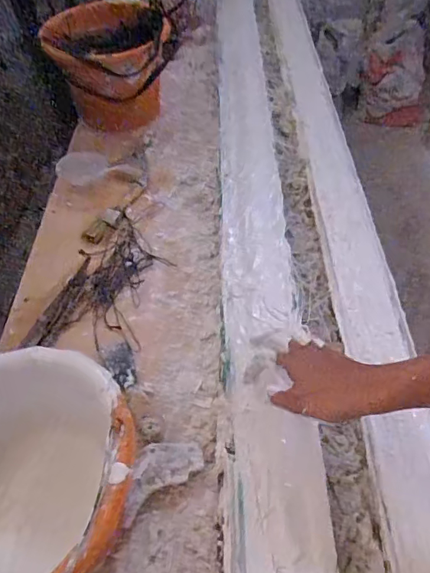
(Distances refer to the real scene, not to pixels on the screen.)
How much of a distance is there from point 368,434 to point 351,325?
15.8cm

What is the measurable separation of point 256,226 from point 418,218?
181.1 centimetres

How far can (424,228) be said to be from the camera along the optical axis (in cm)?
226.3

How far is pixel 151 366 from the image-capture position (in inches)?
27.23

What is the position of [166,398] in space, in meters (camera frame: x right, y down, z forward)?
(-0.069, 0.158, 0.655)

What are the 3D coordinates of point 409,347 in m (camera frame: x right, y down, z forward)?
(0.267, 0.083, 0.634)

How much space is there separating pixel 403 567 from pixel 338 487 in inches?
4.26

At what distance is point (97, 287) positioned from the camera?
79.0cm

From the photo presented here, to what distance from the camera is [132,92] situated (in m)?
1.04

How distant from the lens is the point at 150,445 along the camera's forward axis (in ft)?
1.95

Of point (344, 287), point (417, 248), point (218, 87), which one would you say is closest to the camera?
point (344, 287)

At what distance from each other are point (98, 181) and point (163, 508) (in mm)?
654

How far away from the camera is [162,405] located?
647mm

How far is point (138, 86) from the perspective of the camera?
3.381 feet

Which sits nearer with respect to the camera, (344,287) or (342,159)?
(344,287)

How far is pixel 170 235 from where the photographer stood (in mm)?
870

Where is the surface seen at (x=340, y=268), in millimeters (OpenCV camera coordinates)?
(196, -28, 722)

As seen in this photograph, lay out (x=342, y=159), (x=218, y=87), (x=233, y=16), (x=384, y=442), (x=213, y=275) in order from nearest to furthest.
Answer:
(x=384, y=442) → (x=213, y=275) → (x=342, y=159) → (x=218, y=87) → (x=233, y=16)

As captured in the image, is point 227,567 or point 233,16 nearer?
point 227,567

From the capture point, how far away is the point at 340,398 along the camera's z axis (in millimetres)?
440

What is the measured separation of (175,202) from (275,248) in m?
0.29

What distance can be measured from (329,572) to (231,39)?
4.780 ft

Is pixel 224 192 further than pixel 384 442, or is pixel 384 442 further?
pixel 224 192
